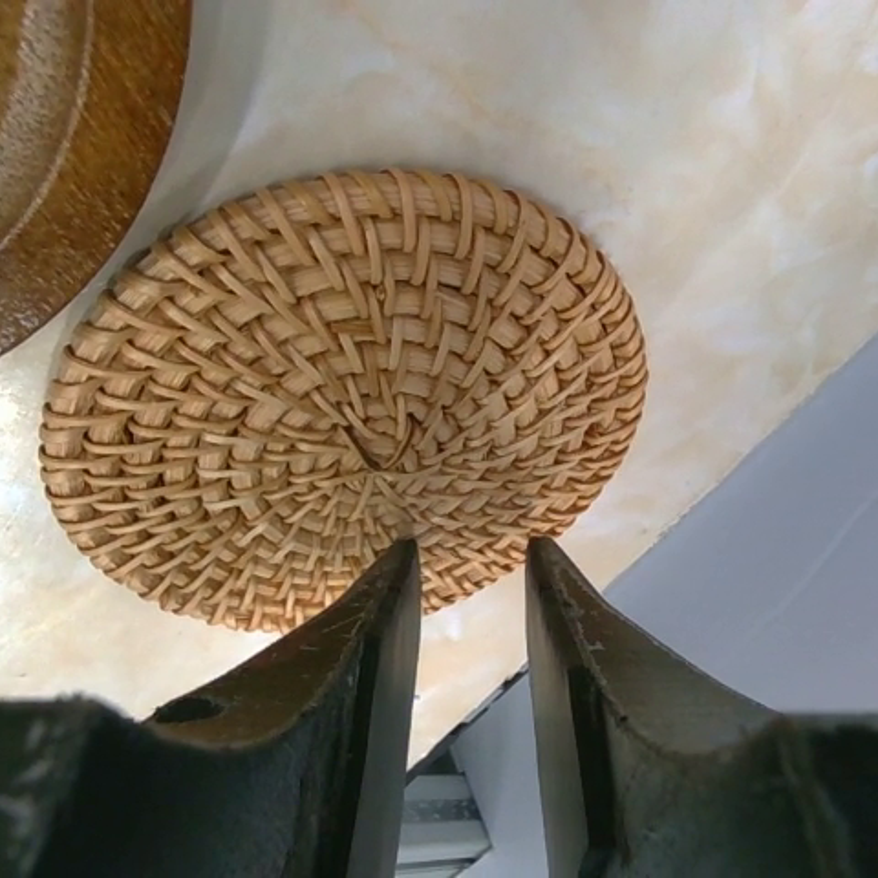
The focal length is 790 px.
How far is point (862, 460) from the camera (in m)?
0.23
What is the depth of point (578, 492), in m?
0.15
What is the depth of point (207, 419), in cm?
11.6
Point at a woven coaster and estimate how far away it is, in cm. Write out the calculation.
Position in the image: (352, 379)
Edge pixels: (43, 438), (643, 356)
Span in pixels = √((643 - 43)² + (438 - 356)²) = 606 px
Physical span ≈ 9.2 cm
Distance from the camera = focal length · physical span / span in pixels = 790 · 9.2 / 606 = 12.0 cm
